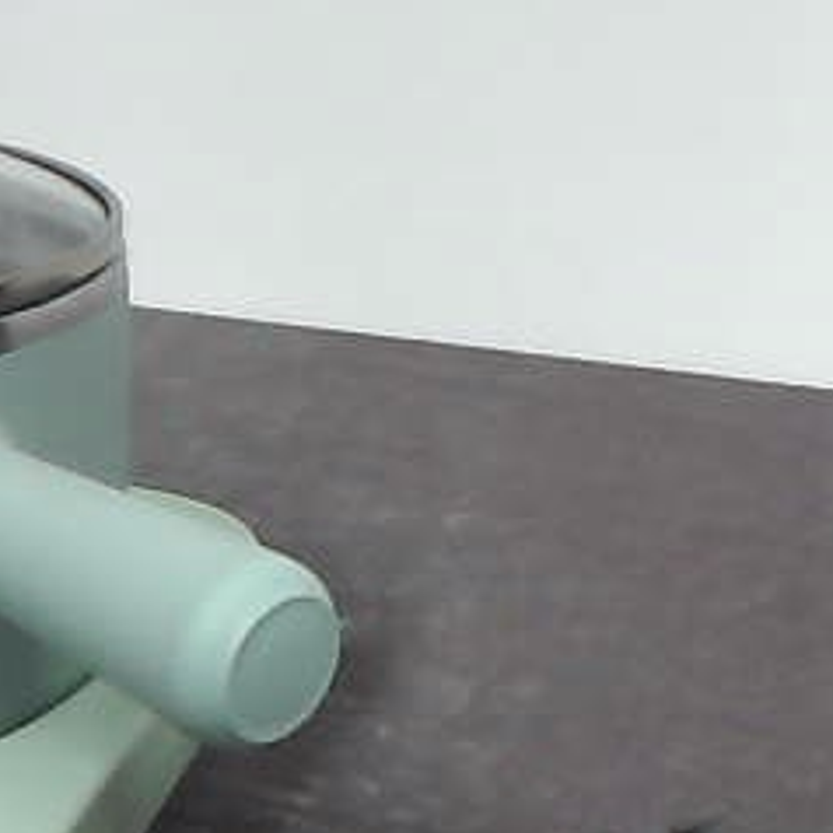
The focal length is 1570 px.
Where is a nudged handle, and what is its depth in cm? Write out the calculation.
Location: (145, 586)
Opposite edges: (70, 654), (165, 499)
Apparent size = √((165 − 70)² + (654 − 499)²) = 182 px
Actual size ≈ 2.9 cm
Depth = focal length × actual size ÷ apparent size = 1570 × 2.9 ÷ 182 = 25.0 cm
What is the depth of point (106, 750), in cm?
31.5
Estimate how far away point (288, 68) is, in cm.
69.3
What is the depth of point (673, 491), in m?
0.605
